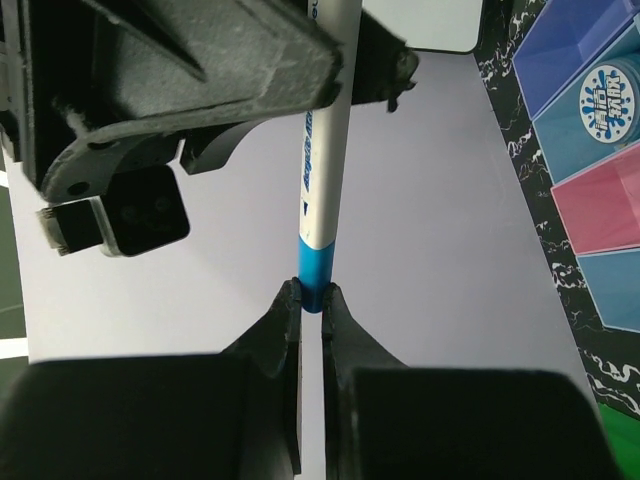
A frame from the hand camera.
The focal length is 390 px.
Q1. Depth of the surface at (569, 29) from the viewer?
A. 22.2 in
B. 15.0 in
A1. B

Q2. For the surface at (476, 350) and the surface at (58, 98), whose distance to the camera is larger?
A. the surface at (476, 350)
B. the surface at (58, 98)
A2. A

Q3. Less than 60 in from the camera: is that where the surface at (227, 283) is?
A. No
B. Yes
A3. B

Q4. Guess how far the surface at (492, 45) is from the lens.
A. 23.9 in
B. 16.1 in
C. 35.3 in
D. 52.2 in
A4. A

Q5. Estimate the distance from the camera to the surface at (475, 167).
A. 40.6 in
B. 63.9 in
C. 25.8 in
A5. C

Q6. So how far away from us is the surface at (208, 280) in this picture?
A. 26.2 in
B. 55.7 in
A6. A

